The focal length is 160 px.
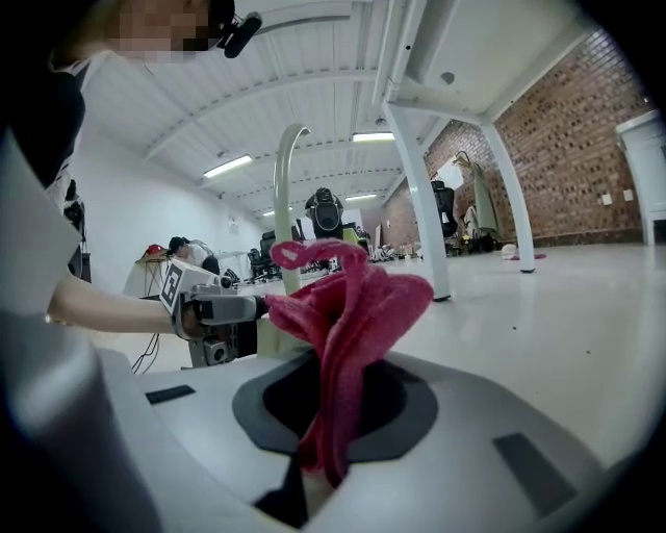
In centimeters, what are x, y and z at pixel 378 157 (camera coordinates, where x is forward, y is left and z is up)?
(376.4, -113.4, 303.5)

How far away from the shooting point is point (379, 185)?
543.6 cm

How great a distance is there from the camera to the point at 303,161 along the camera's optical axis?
356.2cm

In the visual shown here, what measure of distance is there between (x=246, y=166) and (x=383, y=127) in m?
3.28

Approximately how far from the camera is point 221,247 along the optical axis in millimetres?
3743

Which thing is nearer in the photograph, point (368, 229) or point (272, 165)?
point (272, 165)

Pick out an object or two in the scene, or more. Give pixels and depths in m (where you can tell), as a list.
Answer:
- cloth [350, 313]: 0.080 m
- brush handle [282, 207]

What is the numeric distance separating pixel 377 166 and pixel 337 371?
5.30 meters

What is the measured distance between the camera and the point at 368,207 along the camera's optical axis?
19.655 ft

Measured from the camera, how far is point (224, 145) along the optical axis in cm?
229.2

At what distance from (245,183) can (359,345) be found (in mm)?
5307

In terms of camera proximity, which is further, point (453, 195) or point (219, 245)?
point (219, 245)

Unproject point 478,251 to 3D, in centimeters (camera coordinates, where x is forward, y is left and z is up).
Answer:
(182.6, -205.9, 22.2)

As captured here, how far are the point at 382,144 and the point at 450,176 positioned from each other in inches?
77.08

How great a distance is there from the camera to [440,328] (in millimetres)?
255

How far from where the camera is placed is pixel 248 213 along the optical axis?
17.688 ft

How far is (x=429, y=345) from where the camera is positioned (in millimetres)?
215

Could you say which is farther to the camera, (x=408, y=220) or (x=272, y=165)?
(x=408, y=220)
